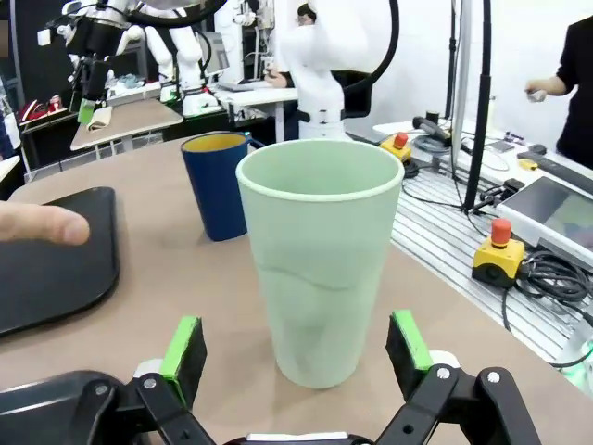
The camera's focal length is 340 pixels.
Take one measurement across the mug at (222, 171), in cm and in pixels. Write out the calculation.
True span ≈ 13.2 cm
Edges: (211, 133), (242, 235)
Span in pixels = sqrt((242 - 211)^2 + (235 - 133)^2) = 107 px
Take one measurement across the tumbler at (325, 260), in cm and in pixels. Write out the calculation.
True span ≈ 7.2 cm
Edges: (257, 274), (387, 248)
Span in pixels = sqrt((387 - 257)^2 + (274 - 248)^2) = 133 px
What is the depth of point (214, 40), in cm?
262.2
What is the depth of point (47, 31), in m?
0.346
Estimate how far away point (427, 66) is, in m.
2.511
